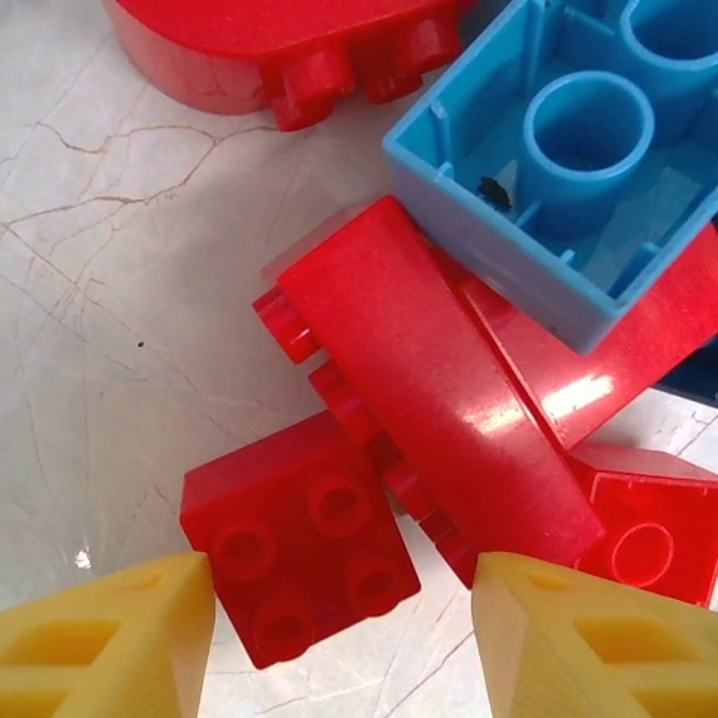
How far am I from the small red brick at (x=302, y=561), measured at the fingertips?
Looks like 0.7 centimetres.
